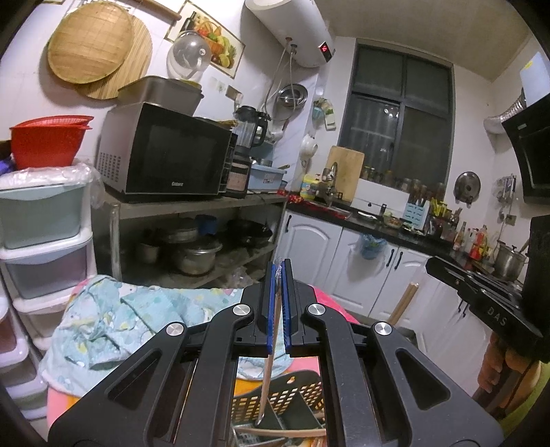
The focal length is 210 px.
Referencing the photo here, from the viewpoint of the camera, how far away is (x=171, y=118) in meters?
0.511

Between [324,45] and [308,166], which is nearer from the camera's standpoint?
[324,45]

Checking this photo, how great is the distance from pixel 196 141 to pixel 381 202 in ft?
5.290

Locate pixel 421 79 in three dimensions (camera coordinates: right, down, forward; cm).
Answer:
(154.9, -146.4, 145.7)

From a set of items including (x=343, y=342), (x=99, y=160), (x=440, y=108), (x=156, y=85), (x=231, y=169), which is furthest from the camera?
(x=440, y=108)

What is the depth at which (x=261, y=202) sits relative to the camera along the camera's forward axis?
1.132 m

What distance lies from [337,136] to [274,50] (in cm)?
96.9

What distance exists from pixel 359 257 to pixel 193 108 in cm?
126.0

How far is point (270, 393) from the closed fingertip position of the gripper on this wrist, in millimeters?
207

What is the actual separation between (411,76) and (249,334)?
2.562m

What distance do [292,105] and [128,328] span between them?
1.715 m

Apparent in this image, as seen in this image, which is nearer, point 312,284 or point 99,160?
point 99,160

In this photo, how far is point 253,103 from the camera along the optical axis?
136.9 centimetres

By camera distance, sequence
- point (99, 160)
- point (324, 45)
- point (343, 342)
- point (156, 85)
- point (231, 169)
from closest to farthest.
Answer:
1. point (343, 342)
2. point (156, 85)
3. point (99, 160)
4. point (231, 169)
5. point (324, 45)

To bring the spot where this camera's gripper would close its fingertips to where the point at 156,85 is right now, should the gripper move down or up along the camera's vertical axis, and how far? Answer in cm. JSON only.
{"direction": "up", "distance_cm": 41.0}

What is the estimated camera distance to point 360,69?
1.738m

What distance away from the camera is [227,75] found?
1062 mm

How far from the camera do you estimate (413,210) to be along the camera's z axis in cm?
156.9

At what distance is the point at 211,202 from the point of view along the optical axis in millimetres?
770

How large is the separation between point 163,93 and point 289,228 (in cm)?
119.7

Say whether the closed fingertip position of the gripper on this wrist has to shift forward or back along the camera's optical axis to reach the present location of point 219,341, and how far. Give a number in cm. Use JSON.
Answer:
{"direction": "back", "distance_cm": 7.4}

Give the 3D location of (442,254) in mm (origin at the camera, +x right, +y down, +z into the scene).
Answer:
(1120, 235, 1079)

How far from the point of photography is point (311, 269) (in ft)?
4.838

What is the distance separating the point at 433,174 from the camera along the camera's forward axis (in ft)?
5.038

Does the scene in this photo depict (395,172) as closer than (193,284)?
No

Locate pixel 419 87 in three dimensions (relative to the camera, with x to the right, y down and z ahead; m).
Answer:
(1.495, -1.365, 1.491)

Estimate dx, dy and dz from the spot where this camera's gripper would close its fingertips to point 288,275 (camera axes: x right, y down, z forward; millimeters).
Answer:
(7, -7, -29)
